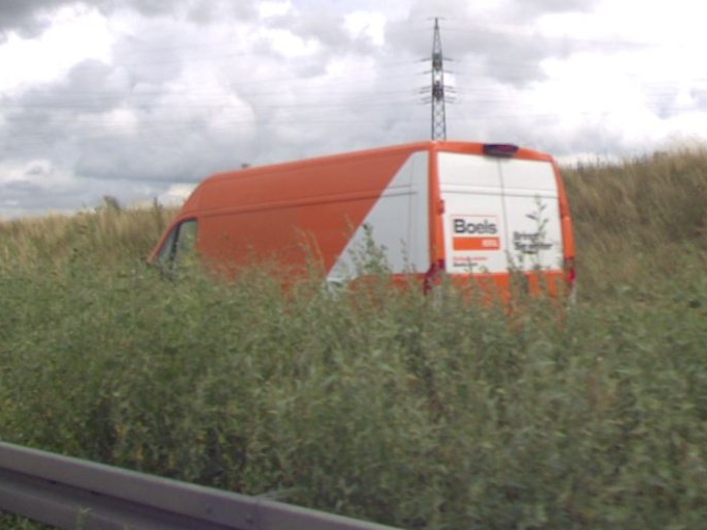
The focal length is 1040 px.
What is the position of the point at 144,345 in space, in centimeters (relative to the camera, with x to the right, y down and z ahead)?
(-113, 43, 588)

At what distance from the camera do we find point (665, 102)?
6.77 metres

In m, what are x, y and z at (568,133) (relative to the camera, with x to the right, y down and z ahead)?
(1.59, -0.95, 7.49)

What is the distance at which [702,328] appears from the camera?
3.53 metres

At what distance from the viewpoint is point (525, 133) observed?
780cm

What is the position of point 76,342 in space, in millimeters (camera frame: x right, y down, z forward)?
(-1705, 470, 6685)

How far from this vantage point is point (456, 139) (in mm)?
8380

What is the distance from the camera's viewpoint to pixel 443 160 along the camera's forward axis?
840cm

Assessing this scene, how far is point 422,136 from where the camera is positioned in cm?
867

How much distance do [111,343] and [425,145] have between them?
352 centimetres

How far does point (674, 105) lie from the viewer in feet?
22.5

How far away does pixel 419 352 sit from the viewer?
3.26 metres

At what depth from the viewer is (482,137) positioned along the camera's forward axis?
26.8 feet
